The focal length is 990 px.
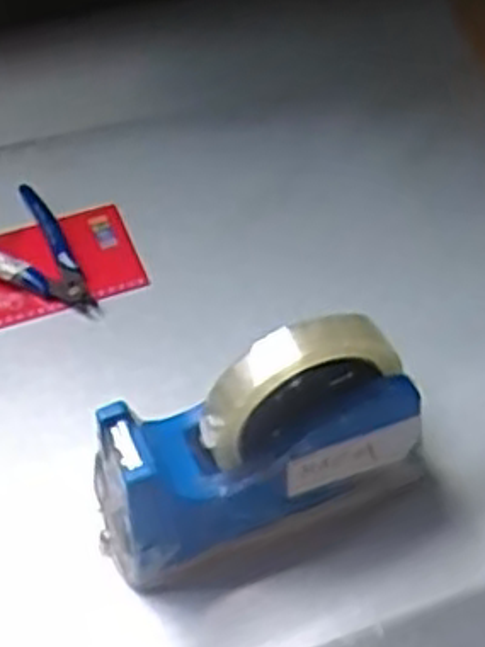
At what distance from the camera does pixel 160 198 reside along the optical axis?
0.676 metres

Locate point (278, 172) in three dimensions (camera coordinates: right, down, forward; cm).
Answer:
(2.4, -10.2, 66.3)

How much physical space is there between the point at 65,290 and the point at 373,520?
0.240 meters

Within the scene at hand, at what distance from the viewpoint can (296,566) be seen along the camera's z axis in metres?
0.506

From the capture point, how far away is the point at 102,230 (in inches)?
25.90

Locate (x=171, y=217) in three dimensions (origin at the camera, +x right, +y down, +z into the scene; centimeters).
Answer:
(-4.8, -7.1, 66.3)

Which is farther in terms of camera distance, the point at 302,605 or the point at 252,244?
the point at 252,244

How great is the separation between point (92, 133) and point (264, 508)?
13.81 inches

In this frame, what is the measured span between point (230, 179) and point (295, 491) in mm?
256

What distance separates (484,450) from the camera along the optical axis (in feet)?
1.786

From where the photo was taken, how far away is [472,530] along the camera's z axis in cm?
51.1

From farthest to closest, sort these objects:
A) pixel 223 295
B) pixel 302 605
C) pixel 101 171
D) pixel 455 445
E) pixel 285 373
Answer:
pixel 101 171, pixel 223 295, pixel 455 445, pixel 302 605, pixel 285 373

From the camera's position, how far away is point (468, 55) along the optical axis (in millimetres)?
725

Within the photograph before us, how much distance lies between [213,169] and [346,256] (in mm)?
125

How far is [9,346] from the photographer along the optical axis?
0.608 m

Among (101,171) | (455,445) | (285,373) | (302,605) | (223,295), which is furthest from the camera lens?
(101,171)

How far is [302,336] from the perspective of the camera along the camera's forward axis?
0.452m

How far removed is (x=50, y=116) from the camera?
718mm

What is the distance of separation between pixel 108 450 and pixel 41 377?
0.136 metres

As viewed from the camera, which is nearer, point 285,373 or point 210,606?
point 285,373

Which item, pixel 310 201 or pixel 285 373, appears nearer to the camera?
pixel 285 373

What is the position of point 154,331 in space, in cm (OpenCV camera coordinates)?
(-5.3, 0.4, 60.4)

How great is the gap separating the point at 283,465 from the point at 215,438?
0.037 m
